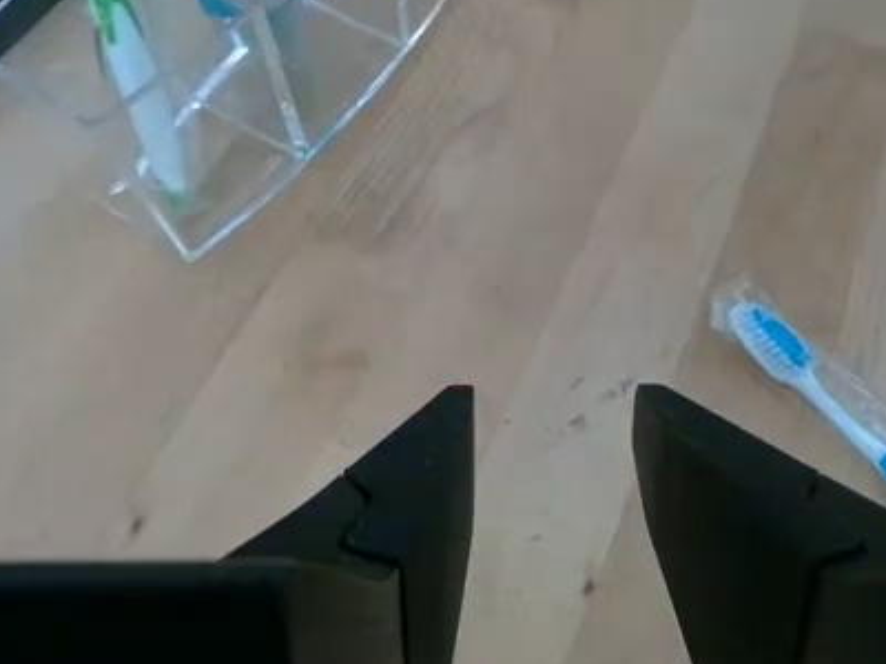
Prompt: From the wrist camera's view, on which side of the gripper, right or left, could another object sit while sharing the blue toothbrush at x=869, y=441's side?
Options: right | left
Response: right

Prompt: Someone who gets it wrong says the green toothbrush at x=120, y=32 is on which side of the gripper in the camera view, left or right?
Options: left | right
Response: right

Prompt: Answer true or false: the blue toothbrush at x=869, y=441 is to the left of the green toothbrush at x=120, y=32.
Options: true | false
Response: false

